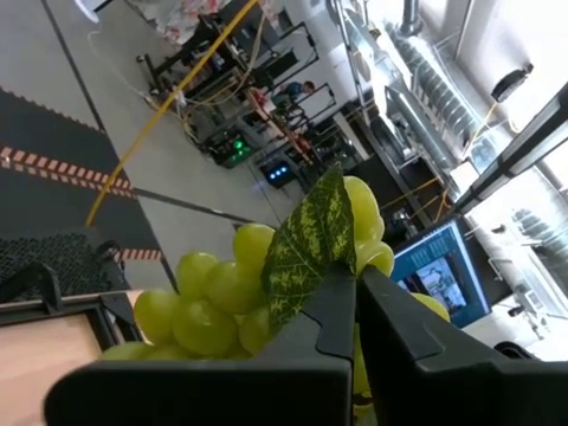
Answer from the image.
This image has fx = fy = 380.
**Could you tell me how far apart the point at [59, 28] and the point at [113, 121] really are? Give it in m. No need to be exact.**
0.86 metres

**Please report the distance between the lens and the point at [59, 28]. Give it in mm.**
3105 millimetres

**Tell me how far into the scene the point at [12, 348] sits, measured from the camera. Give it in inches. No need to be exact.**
19 inches

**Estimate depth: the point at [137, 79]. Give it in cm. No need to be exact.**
398 centimetres

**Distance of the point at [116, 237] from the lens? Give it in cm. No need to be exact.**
224 centimetres

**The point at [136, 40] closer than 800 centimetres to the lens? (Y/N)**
Y

